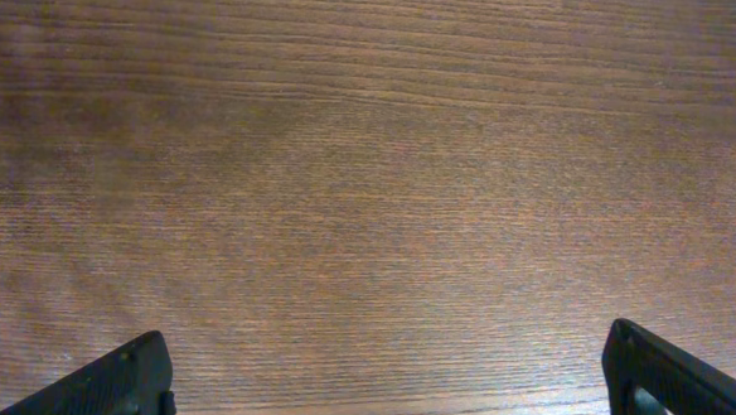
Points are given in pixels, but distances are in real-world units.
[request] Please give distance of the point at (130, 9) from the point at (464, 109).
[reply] about 16.5 centimetres
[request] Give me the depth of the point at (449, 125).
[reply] about 19.8 centimetres
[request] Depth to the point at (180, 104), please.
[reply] about 19.3 centimetres
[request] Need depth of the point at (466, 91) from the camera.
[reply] about 19.9 centimetres
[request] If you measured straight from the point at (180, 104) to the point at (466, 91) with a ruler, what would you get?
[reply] about 13.6 centimetres
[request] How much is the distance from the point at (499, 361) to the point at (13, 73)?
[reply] about 26.4 centimetres
